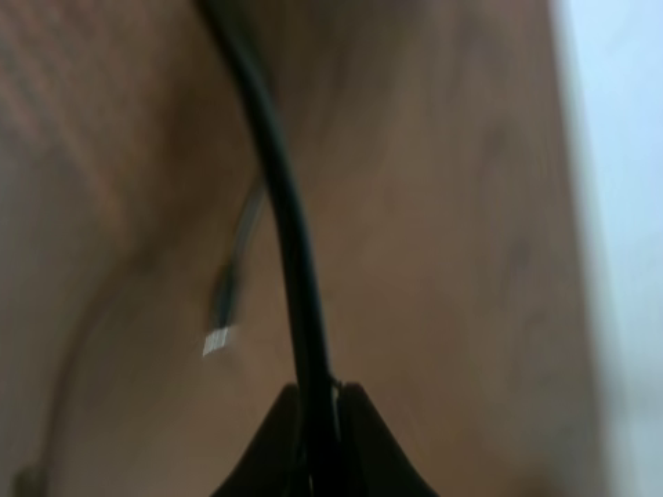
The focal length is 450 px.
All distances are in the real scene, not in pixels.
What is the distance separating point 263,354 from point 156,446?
0.254 ft

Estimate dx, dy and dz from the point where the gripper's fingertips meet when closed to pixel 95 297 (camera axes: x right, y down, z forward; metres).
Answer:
(-0.109, -0.011, 0.114)

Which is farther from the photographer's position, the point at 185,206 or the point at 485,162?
the point at 485,162

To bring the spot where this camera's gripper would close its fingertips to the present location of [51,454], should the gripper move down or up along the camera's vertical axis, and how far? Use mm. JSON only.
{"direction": "down", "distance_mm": 69}

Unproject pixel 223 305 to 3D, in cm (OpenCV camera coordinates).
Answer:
(-6.0, 3.2, 24.8)

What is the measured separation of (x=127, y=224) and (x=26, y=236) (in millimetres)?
41

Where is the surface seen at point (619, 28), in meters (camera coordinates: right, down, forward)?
(0.209, -0.160, 0.327)

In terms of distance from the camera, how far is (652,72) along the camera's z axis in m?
0.330

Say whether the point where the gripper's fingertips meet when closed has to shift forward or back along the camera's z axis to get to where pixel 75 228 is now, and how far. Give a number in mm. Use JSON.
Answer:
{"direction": "forward", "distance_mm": 101}

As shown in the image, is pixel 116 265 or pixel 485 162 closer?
pixel 116 265

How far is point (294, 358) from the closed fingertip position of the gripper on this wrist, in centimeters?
19.7

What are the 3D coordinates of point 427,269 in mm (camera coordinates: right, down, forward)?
(71, 16, 335)

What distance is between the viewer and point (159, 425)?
246mm

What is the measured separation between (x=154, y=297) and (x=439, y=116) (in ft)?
0.691

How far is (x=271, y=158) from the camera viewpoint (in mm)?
241

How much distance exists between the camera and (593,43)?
0.347 m

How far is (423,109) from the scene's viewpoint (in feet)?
0.952

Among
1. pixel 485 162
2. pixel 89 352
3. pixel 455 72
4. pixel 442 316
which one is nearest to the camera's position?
pixel 89 352

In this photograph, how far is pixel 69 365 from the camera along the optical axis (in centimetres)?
21.1

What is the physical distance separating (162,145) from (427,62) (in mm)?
171

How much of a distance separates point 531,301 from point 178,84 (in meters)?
0.368

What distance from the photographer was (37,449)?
8.39 inches

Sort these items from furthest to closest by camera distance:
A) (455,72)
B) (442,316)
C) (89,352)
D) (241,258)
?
(442,316) > (455,72) > (241,258) > (89,352)

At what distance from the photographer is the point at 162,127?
0.205m

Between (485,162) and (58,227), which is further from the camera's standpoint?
(485,162)

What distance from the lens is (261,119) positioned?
0.758 feet

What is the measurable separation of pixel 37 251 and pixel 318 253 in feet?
0.478
